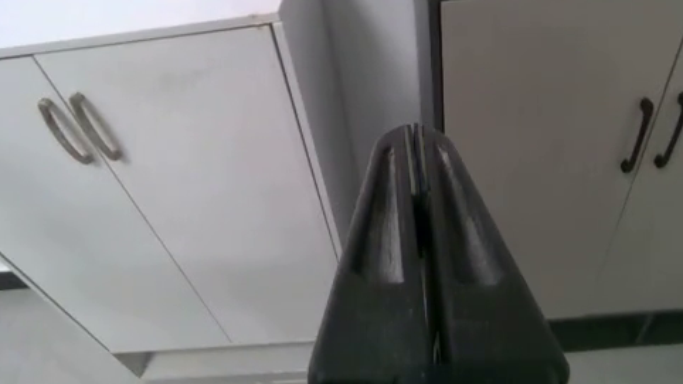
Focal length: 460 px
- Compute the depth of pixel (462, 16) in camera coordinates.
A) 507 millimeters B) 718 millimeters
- A
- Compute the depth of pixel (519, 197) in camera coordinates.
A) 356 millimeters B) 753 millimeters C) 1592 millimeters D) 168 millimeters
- B
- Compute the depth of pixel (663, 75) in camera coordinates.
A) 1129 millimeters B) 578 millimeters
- B
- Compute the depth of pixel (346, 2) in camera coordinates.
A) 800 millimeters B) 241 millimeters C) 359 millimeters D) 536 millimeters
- A
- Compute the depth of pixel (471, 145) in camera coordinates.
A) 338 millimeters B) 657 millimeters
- B
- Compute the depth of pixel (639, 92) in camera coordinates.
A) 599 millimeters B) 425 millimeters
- A
